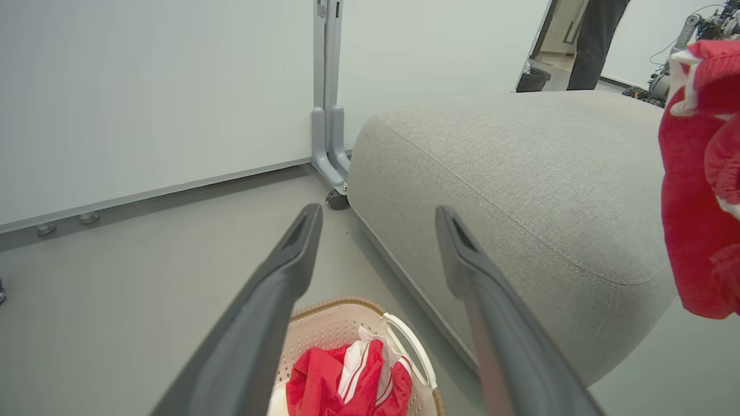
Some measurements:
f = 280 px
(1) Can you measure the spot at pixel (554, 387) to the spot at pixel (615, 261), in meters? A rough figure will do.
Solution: About 0.35 m.
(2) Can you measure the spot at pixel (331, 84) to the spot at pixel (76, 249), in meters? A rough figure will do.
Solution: About 0.74 m.
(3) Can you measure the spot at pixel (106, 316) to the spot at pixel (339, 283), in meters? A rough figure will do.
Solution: About 0.45 m.
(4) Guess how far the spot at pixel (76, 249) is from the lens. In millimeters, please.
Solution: 608 mm.
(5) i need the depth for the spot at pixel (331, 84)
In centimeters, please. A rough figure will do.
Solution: 80 cm or so.
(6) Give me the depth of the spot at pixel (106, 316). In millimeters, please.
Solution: Around 504 mm.
